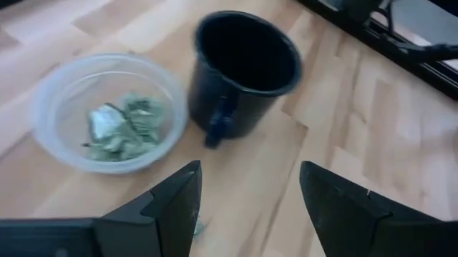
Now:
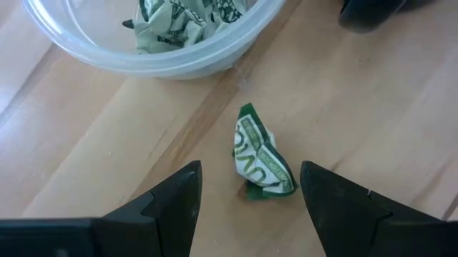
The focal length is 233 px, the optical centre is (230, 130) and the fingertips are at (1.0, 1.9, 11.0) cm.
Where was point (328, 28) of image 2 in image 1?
[197, 149]
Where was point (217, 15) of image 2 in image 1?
[139, 138]
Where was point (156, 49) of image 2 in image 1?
[103, 156]
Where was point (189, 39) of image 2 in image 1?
[124, 151]
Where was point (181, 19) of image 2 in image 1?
[120, 140]
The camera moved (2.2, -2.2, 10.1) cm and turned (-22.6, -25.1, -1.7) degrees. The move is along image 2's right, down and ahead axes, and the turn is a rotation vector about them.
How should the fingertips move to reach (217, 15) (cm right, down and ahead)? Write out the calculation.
Same point in image 1: (139, 138)
Lens distortion: small
Corrected for the turn = (139, 138) rotated by (22.6, 25.1, 1.7) degrees = (245, 42)
Disparity in x = 245 - 217 = 28 px
Pixels from centre = 245 - 230 = 15 px
Depth = (focal length × move right - pixels from centre × move ahead) / disparity = (233 × 2.2 - 15 × 10.1) / 28 = (512.6 - 151.5) / 28 = 361.1 / 28 = 12.9 cm
Right of the camera ≈ -0.8 cm
Down from the camera ≈ -6.5 cm
From the fingertips = (right, down, depth) - fingertips = (-0.8, -6.5, 12.9) - (1.0, 1.9, 11.0) = (-1.8, -8.4, 1.9) cm
Between the fingers? no
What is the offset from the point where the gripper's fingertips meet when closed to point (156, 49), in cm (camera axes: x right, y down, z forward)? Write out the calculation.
Same point in image 1: (103, 156)
Lens distortion: small
Corrected for the turn = (103, 156) rotated by (22.6, 25.1, 1.7) degrees = (215, 61)
Disparity in x = 215 - 156 = 59 px
Pixels from centre = 215 - 230 = -15 px
Depth = (focal length × move right - pixels from centre × move ahead) / disparity = (233 × 2.2 - (-15) × 10.1) / 59 = (512.6 - (-151.5)) / 59 = 664.1 / 59 = 11.3 cm
Right of the camera = (x - centre x) × depth / focal length = (156 - 230) × 11.3 / 233 = -3.6 cm
Down from the camera = (y - centre y) × depth / focal length = (49 - 130) × 11.3 / 233 = -3.9 cm
From the fingertips = (right, down, depth) - fingertips = (-3.6, -3.9, 11.3) - (1.0, 1.9, 11.0) = (-4.6, -5.8, 0.3) cm
Between the fingers? no
